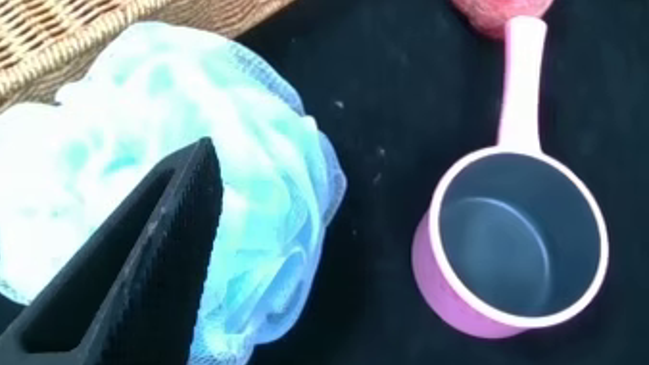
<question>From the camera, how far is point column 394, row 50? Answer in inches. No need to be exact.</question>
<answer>15 inches.</answer>
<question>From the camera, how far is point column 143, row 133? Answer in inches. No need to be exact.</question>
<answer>9 inches.</answer>
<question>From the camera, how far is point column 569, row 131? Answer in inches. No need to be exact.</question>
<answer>14 inches.</answer>
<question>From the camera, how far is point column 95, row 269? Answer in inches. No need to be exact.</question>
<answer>4 inches.</answer>
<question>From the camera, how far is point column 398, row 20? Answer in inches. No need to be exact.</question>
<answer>15 inches.</answer>
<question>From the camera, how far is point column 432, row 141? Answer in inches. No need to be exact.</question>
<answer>14 inches.</answer>
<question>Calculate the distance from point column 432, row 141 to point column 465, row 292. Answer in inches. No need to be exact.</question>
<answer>4 inches.</answer>
